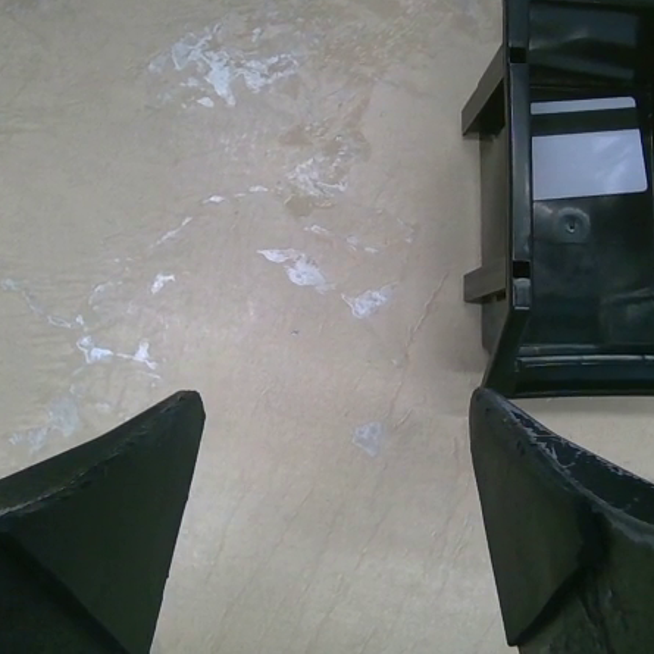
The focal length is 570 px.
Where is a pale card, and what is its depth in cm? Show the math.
Position in the image: (590, 147)
Edges: (585, 101), (591, 195)
Span in the image = √((591 - 585)² + (195 - 101)²) = 94 px
True span ≈ 5.2 cm
Distance = focal length · true span / span in the image = 570 · 5.2 / 94 = 31.5 cm
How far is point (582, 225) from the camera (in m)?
0.31
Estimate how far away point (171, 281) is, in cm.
29.5
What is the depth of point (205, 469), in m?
0.29
